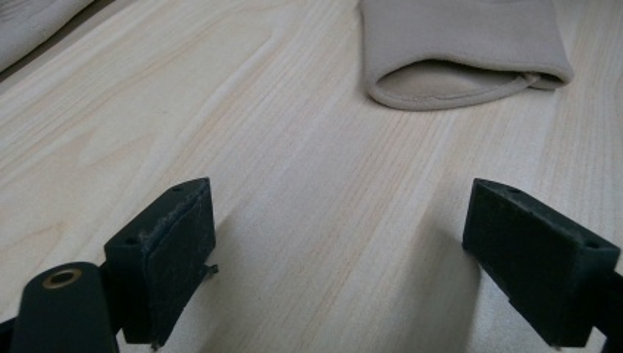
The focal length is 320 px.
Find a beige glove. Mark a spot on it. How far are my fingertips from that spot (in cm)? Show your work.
Where the fingertips would meet: pixel (338, 197), depth ≈ 11.4 cm
Beige glove: pixel (457, 53), depth ≈ 13.5 cm
Forward = object depth - fingertip depth = 13.5 - 11.4 = 2.1 cm
Right of the fingertips ≈ 5.3 cm
Down from the fingertips ≈ -6.0 cm
Total distance = sqrt(forward^2 + right^2 + down^2) = sqrt(2.1^2 + 5.3^2 + (-6.0)^2) = 8.3 cm
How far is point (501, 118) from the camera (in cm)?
12.9
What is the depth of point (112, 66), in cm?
14.2
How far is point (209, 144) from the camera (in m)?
0.123
